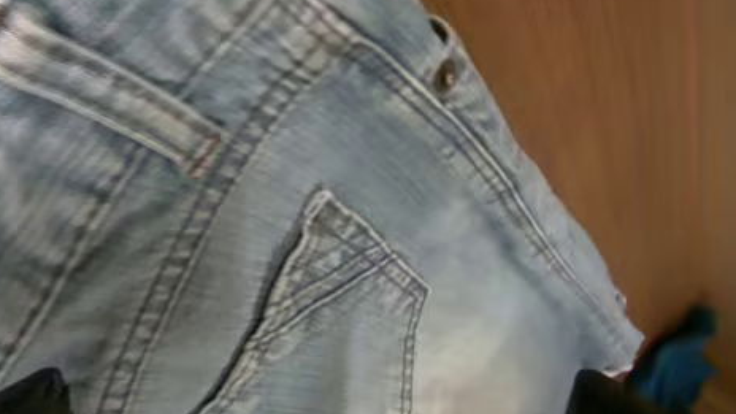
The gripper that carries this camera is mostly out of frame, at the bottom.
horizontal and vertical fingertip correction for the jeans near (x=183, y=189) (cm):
left 4 / up 1
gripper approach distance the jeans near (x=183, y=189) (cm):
8
